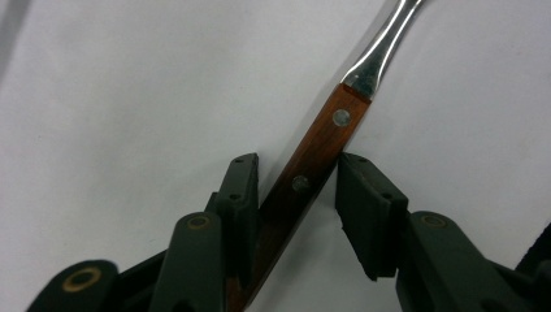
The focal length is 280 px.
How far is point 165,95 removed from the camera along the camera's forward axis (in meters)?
0.108

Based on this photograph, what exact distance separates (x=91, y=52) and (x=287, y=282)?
0.391ft

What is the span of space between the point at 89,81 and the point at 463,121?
0.143 meters

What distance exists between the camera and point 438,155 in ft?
0.344

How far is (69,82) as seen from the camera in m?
0.110

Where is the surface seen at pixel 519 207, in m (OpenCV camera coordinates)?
(0.092, 0.019, 0.106)

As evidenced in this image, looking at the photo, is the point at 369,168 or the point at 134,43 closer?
the point at 369,168

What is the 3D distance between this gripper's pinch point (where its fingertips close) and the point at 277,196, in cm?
2.1

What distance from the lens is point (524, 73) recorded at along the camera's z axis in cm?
9.9

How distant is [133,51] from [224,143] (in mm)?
49

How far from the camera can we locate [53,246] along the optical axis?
4.70 inches

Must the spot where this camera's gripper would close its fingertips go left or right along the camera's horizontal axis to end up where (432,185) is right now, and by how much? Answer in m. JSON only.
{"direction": "right", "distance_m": 0.050}

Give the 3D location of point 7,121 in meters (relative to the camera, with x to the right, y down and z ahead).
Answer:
(-0.109, -0.014, 0.113)

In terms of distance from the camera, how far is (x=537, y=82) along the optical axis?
0.099m

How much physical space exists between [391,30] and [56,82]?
0.422 feet

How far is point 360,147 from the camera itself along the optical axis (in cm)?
10.6

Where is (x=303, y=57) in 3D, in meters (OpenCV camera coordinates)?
(0.010, -0.036, 0.103)

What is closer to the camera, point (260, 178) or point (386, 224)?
point (386, 224)

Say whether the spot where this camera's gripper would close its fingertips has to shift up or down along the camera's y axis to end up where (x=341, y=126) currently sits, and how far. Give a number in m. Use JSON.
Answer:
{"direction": "up", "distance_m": 0.018}

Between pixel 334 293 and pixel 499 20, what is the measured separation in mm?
118

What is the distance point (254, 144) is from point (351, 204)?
0.144ft

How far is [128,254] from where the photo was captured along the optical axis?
118mm

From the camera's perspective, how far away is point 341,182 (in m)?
0.091

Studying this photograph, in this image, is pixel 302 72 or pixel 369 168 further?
pixel 302 72

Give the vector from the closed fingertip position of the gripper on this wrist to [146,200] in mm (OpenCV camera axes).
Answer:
(-62, 11, 1)
